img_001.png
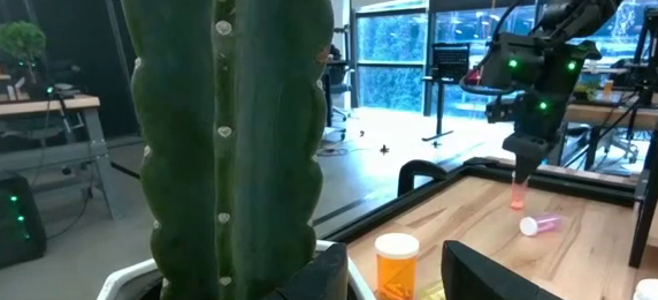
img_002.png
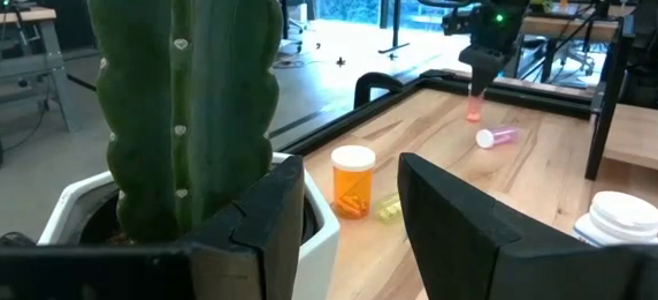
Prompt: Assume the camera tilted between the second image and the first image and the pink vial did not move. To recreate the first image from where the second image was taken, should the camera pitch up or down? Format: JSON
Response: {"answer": "up"}

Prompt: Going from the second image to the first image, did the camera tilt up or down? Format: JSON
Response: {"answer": "up"}

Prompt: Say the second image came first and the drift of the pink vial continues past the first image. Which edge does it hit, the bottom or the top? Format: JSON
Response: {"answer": "the bottom"}

